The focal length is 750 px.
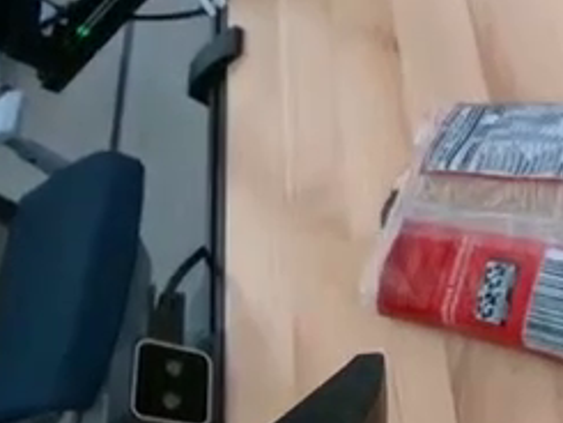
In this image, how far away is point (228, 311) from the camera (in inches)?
16.73

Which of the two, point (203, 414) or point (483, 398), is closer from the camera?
point (483, 398)

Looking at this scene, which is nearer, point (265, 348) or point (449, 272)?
point (449, 272)

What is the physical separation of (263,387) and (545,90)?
19.8 centimetres

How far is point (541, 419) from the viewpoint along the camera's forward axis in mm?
247

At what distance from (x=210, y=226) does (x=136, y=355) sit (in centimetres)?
11.7

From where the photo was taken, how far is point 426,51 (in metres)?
0.373

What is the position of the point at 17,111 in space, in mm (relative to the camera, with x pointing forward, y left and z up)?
(1423, 451, 172)

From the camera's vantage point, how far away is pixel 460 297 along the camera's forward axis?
0.277m

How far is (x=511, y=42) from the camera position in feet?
1.075

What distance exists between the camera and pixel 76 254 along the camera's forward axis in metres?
1.330

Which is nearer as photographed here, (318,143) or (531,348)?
(531,348)

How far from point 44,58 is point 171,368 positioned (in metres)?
0.472

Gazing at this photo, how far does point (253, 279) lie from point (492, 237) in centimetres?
17.5

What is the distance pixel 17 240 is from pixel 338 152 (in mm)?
1293

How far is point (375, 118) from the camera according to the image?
386 mm

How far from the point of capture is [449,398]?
0.283m

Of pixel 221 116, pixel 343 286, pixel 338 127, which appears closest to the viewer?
pixel 343 286

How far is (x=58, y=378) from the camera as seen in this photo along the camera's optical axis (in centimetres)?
121.9

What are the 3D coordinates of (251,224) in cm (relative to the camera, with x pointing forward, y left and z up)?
(43.9, 1.5, -0.8)

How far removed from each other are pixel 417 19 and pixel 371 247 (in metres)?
0.127

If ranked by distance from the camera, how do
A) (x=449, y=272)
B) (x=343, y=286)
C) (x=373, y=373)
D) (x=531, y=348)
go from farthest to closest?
1. (x=343, y=286)
2. (x=449, y=272)
3. (x=531, y=348)
4. (x=373, y=373)

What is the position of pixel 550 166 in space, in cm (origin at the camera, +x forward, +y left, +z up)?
(26.7, -10.0, 1.7)
